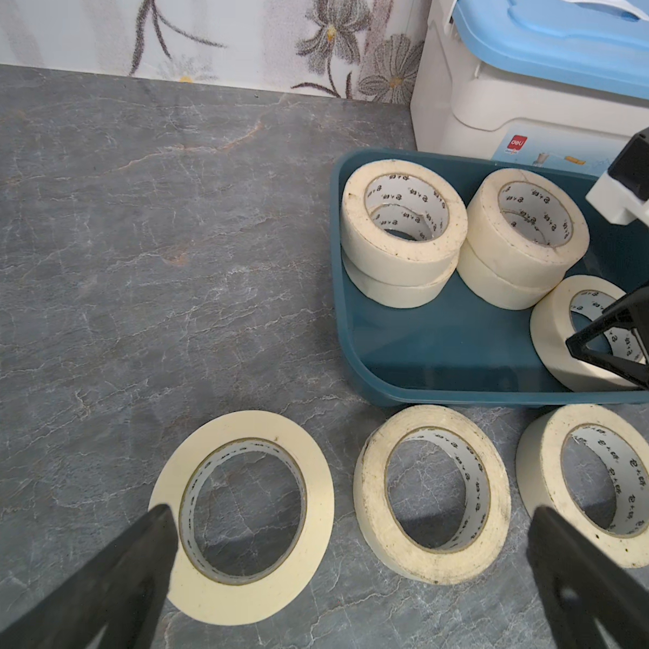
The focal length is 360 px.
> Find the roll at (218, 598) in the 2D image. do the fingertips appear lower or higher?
Higher
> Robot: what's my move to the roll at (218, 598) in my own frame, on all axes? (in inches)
Left 3.0 inches / down 5.6 inches / forward 2.2 inches
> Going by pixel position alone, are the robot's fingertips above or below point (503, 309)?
Below
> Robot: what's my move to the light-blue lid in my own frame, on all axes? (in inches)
Right 9.5 inches / up 5.8 inches / forward 13.2 inches
